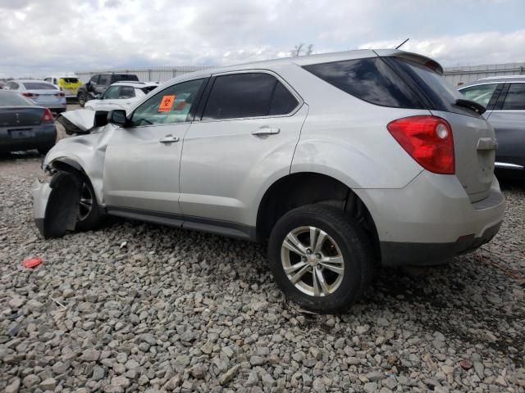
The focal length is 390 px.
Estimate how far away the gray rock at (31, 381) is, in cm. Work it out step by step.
Edges: (23, 384), (38, 376)
Physical span ≈ 9.4 cm
Apparent span = √((38 − 23)² + (384 − 376)²) = 17 px
Distance = focal length × physical span ÷ apparent span = 390 × 9.4 ÷ 17 = 215.6 cm
